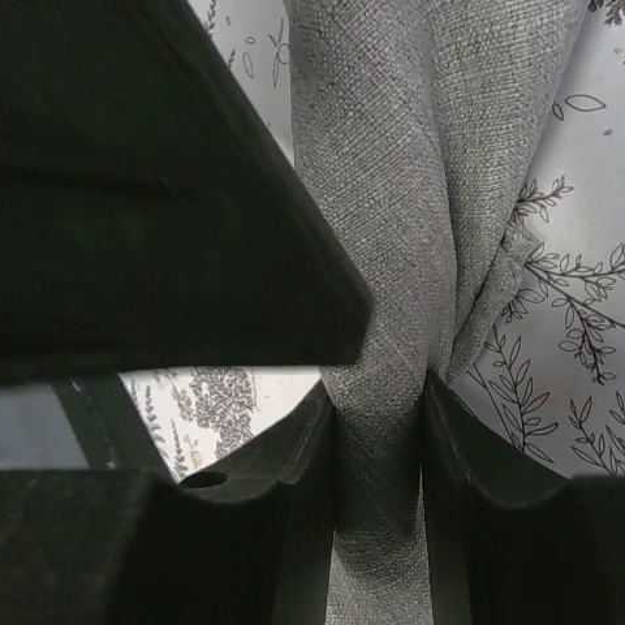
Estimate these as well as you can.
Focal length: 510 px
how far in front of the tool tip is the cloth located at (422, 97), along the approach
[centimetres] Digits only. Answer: 2.3
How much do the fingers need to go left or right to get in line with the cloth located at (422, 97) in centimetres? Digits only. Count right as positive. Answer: 0.9
